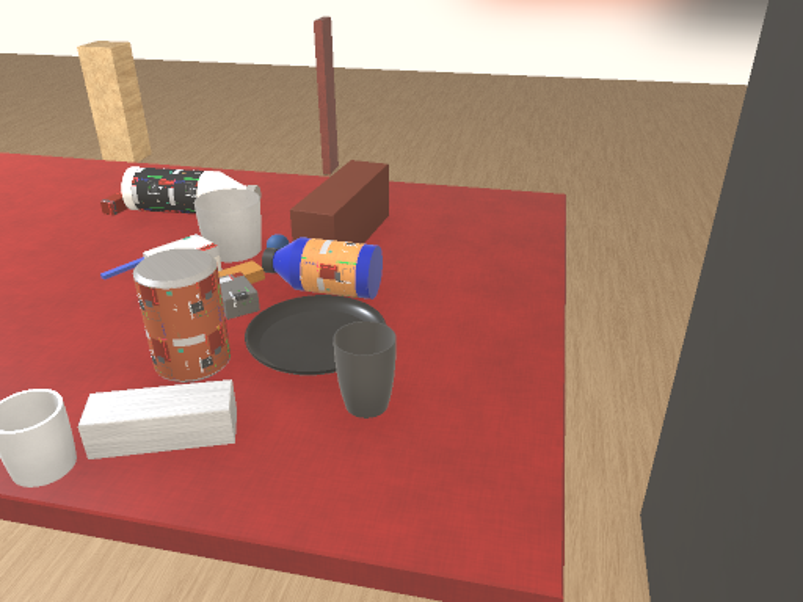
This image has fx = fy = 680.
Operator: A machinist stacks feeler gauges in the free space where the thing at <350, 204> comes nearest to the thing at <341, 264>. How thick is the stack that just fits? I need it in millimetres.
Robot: 8
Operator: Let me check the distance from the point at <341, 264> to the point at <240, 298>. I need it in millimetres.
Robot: 116
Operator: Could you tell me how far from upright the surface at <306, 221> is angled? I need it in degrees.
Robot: 0
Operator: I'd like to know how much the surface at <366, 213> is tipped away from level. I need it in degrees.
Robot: 90
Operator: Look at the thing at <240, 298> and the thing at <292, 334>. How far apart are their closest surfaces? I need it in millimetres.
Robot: 22
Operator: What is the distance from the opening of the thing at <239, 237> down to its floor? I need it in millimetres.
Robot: 68
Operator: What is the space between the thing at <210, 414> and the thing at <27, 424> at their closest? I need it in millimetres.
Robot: 7
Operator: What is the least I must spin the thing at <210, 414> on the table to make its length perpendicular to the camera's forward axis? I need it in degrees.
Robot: 10
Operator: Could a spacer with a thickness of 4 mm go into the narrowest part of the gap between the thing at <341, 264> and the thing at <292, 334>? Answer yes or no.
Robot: yes
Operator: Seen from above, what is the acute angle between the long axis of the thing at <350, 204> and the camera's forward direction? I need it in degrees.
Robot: 19
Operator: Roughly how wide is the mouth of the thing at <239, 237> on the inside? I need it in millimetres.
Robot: 79
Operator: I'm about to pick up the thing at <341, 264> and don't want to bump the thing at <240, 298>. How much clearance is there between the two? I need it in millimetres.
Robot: 23
